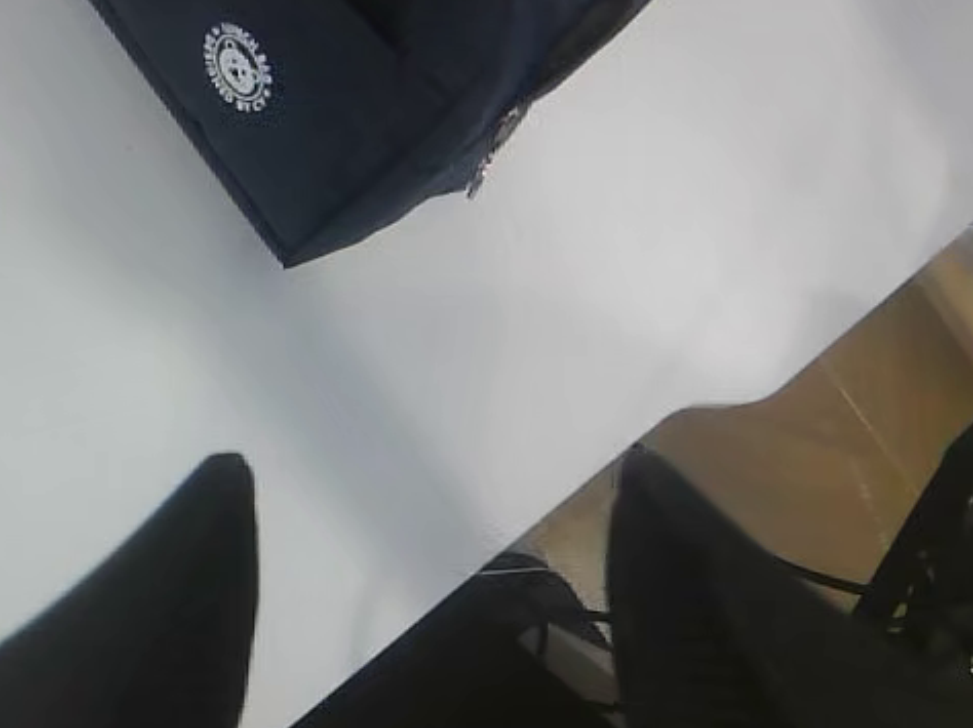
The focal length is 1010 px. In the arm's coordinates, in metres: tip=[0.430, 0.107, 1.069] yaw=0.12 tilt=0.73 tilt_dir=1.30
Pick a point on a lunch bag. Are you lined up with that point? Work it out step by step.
Lunch bag: pixel (358, 46)
Going straight down, the gripper lands at: (177, 561)
Offset right in the image: about 0.041 m
Offset up in the image: about 0.179 m
Image right, in the arm's axes = (cos(yaw), sin(yaw)) = (cos(0.12), sin(0.12)) = (0.993, 0.120)
Image up, in the arm's axes = (-sin(yaw), cos(yaw)) = (-0.120, 0.993)
Move = offset right * image right + offset up * image up = 0.041 * (0.993, 0.120) + 0.179 * (-0.120, 0.993) = (0.019, 0.183) m
New position = tip + move = (0.430, 0.107) + (0.019, 0.183) = (0.449, 0.290) m
Length of the move = sqrt(0.019^2 + 0.183^2) = 0.184 m
Lined up (within 0.02 m)? 0.184 >= 0.02, so no
